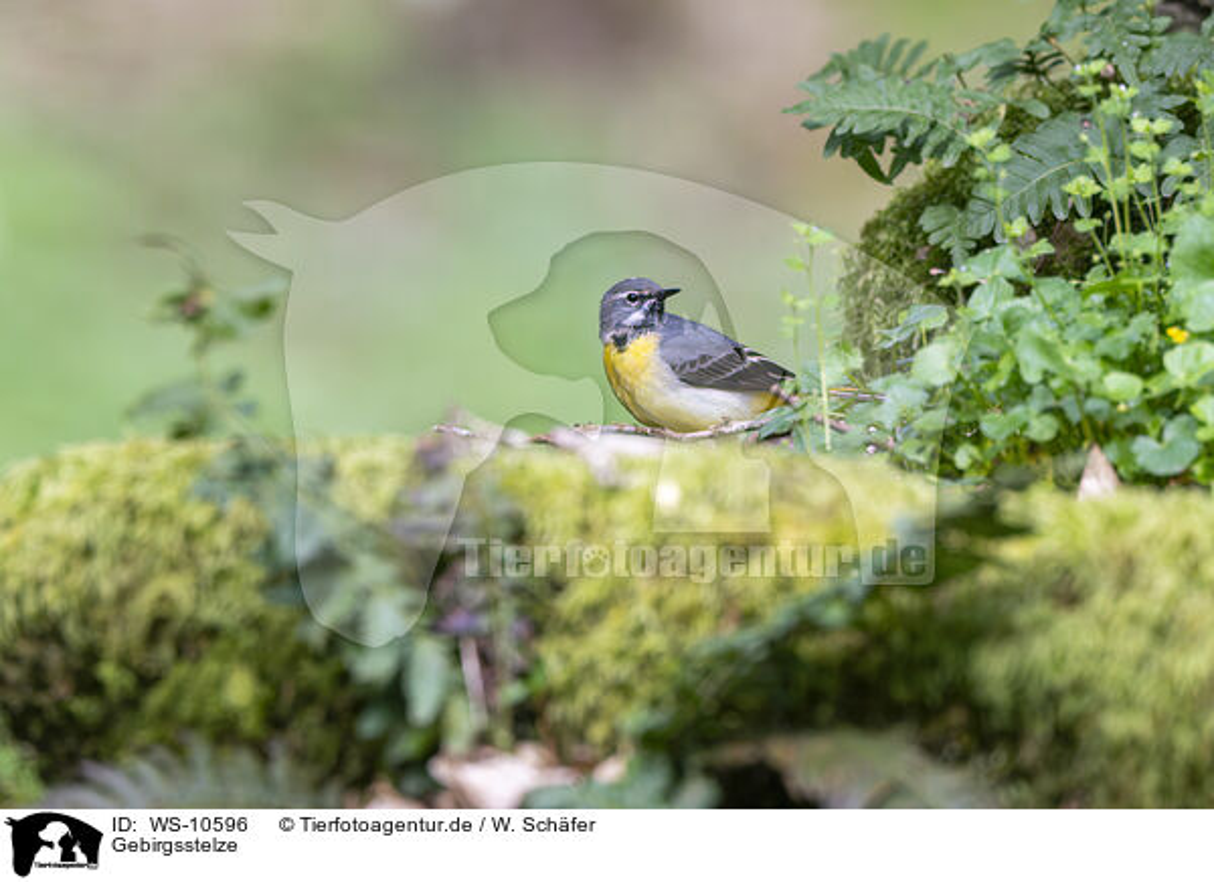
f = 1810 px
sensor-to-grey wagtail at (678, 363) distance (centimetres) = 95.6
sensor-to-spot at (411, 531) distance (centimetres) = 67.8
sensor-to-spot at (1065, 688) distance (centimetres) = 63.8
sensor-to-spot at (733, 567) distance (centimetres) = 66.4
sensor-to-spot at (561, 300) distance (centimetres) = 88.2
